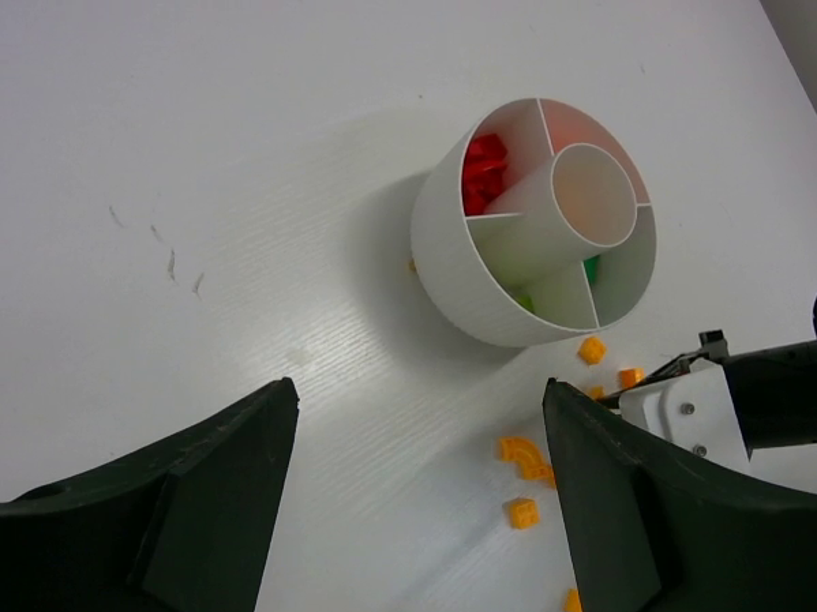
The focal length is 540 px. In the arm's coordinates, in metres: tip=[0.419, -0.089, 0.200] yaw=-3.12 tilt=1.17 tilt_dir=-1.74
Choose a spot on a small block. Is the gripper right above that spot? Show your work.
Small block: at (592, 350)
Where the gripper would land: (301, 435)
Error right in the image ≈ 0.221 m
Error up in the image ≈ 0.068 m
Image right, in the arm's axes = (cos(yaw), sin(yaw)) = (cos(-3.12), sin(-3.12)) = (-1.000, -0.022)
Image up, in the arm's axes = (-sin(yaw), cos(yaw)) = (0.022, -1.000)
Move = error right * image right + error up * image up = 0.221 * (-1.000, -0.022) + 0.068 * (0.022, -1.000) = (-0.220, -0.073) m
Target = tip + move = (0.419, -0.089) + (-0.220, -0.073) = (0.199, -0.162) m
Length of the move = sqrt((-0.220)^2 + (-0.073)^2) = 0.232 m
Lined up (within 0.02 m)? 0.232 >= 0.02, so no
